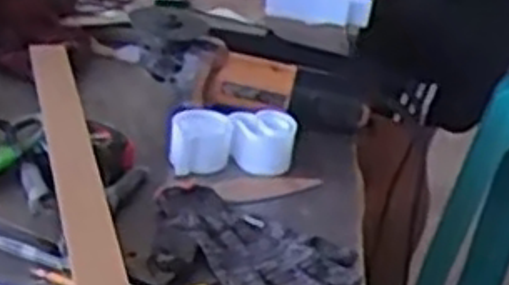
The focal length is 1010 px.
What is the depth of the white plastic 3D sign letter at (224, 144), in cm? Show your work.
Edge pixels: (169, 142), (295, 142)
Physical size ≈ 12.5 cm
Apparent size = 295 - 169 = 126 px
Depth = focal length × physical size / apparent size = 1010 × 12.5 / 126 = 100.2 cm
